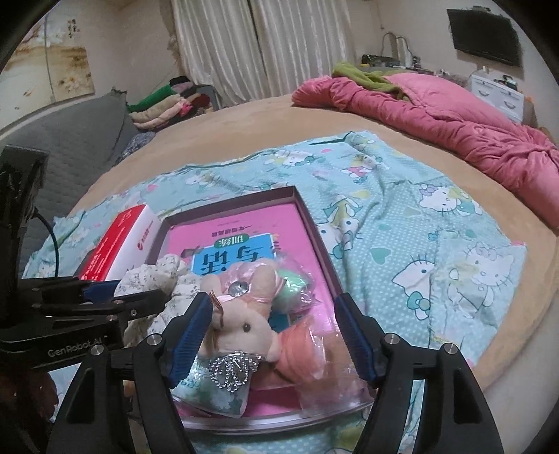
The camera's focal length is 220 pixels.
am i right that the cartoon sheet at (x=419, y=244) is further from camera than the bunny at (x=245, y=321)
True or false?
true

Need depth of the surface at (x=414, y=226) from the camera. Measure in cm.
~25.3cm

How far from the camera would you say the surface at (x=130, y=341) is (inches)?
~5.3in

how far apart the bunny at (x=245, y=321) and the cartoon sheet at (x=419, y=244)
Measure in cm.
~23.0cm

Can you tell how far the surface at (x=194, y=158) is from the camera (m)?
~0.625m

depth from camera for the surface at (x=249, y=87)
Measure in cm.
~219.5cm

